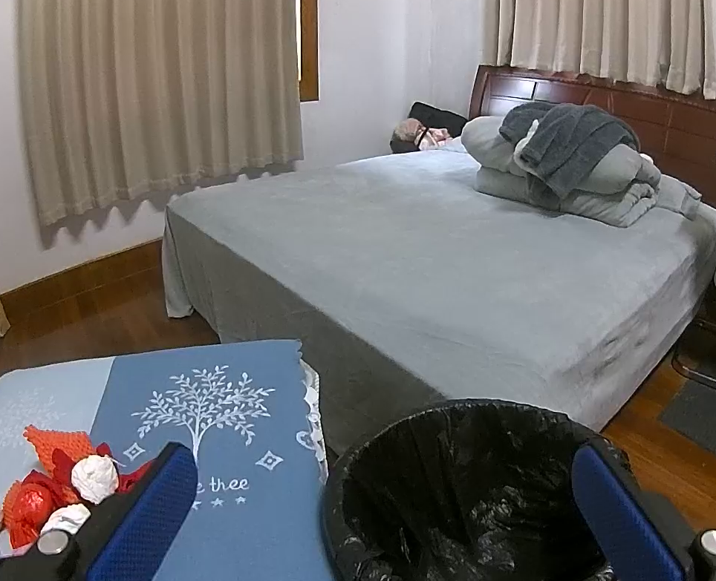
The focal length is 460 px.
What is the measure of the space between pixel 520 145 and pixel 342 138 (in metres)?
1.607

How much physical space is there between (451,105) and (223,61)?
1.657 m

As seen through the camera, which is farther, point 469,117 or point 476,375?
point 469,117

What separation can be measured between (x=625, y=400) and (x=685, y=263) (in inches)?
23.06

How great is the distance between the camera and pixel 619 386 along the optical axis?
40.14 inches

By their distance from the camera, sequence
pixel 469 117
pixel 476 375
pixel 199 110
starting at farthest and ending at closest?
1. pixel 469 117
2. pixel 199 110
3. pixel 476 375

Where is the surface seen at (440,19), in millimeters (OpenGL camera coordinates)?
(569, 1999, -2875)

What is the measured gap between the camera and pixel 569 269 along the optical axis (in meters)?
1.097

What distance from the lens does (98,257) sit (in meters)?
2.176

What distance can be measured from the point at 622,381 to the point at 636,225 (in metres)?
0.735

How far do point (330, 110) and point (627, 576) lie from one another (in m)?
2.997

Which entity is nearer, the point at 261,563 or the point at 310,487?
the point at 261,563

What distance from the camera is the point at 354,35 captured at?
2.679m

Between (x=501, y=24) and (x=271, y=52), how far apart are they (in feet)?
4.746

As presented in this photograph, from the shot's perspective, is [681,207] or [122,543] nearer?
[122,543]

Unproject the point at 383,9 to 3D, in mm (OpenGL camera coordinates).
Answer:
(146, 1958, -2723)

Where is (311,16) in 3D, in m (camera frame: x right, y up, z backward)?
(-0.306, 1.684, -2.424)

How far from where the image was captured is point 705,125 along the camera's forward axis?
1.706 metres

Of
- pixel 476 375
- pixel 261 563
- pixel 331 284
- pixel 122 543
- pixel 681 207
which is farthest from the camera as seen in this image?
pixel 681 207

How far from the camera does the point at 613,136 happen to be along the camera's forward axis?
141.8cm

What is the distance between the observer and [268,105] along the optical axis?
2417mm

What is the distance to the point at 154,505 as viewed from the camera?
8.7cm

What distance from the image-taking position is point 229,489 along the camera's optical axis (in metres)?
0.481
